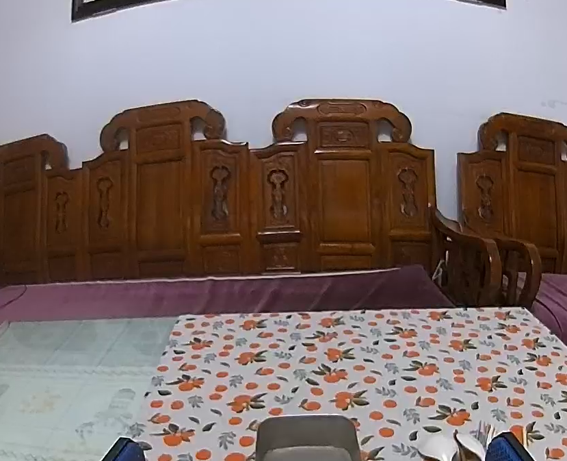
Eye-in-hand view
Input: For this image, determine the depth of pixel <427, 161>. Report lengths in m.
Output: It's roughly 1.553 metres from the lens.
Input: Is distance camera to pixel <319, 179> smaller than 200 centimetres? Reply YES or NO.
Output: YES
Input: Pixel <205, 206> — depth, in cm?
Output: 159.4 centimetres.
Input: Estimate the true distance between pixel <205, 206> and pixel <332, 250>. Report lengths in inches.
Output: Looks like 20.0 inches.
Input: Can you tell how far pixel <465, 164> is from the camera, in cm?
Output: Roughly 155.0 centimetres.
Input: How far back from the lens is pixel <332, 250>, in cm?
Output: Its depth is about 155.7 centimetres.
